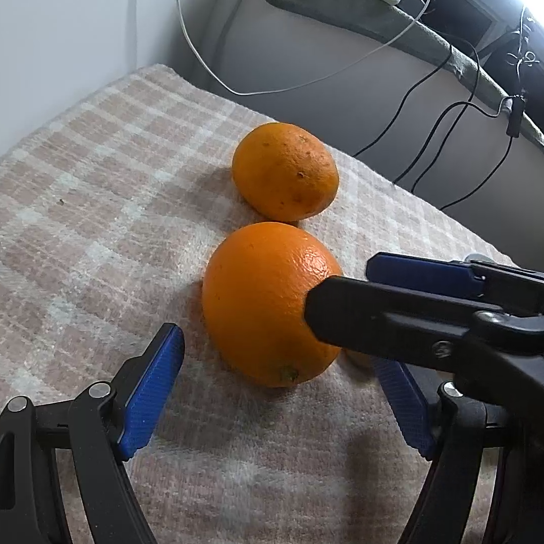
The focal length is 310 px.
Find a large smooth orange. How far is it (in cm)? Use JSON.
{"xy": [259, 275], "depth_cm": 11.1}
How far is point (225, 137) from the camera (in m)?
0.26
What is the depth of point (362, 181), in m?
0.31
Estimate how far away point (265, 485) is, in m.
0.10
